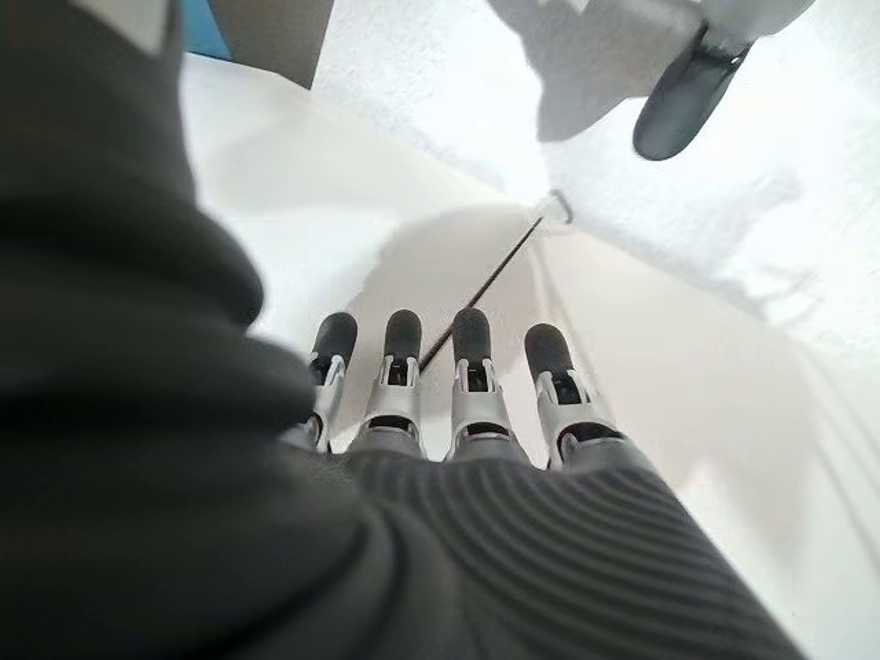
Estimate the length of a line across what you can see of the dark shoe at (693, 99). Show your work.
Real size ≈ 6.4 cm
Edges: (661, 78), (712, 111)
Size in pixels = sqrt((712 - 661)^2 + (111 - 78)^2) = 61 px
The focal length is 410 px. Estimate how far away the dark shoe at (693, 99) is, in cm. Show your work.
Distance = focal length * real size / size in pixels = 410 * 6.4 / 61 = 43.0 cm
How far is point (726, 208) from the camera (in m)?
0.466
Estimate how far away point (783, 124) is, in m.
0.428
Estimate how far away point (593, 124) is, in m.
0.479
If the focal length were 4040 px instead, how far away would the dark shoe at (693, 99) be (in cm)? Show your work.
Distance = focal length * real size / size in pixels = 4040 * 6.4 / 61 = 423.9 cm
